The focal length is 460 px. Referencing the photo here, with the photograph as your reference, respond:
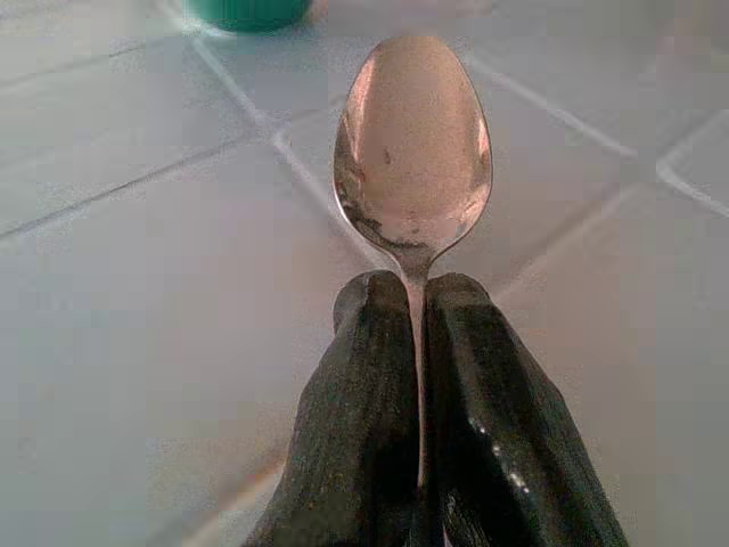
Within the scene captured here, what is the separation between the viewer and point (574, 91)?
0.188m

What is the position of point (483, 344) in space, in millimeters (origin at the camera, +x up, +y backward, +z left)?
(-12, -68, -17)

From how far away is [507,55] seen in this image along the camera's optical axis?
8.17 inches

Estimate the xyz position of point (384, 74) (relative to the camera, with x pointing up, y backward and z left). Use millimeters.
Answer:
(49, -118, -5)

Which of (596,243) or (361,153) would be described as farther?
(596,243)

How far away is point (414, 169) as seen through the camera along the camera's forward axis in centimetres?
11.6

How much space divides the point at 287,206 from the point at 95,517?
8.9cm

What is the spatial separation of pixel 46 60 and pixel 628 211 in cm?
23.6

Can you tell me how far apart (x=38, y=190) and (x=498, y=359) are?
0.149 m

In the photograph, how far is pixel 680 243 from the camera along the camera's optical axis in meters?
0.139

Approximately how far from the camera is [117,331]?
11.3 centimetres

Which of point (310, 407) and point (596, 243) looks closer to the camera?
point (310, 407)

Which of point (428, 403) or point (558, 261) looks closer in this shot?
point (428, 403)

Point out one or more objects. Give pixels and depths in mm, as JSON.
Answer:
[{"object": "spoon", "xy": [412, 143], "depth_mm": 116}]

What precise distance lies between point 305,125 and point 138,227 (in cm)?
6.8

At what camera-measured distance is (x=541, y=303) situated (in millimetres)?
123

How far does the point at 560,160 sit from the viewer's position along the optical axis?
6.32 inches

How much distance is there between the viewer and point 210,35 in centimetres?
21.5
